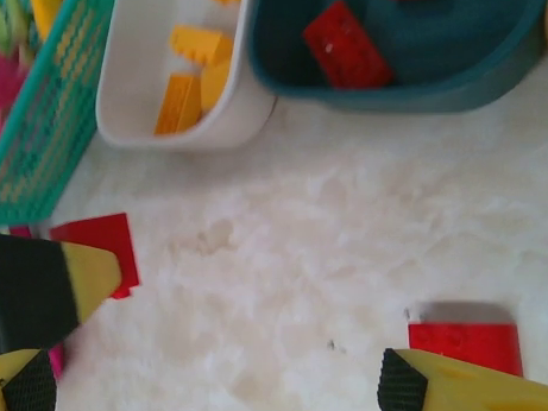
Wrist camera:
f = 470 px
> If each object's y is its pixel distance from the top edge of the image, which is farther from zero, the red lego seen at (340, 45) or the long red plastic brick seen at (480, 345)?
the long red plastic brick
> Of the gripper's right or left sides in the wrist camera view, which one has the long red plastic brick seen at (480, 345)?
right
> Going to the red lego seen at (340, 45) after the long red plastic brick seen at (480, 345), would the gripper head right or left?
left
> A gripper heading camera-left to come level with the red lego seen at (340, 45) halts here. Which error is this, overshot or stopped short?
overshot
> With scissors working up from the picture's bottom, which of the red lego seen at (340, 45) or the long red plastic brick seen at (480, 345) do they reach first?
the long red plastic brick
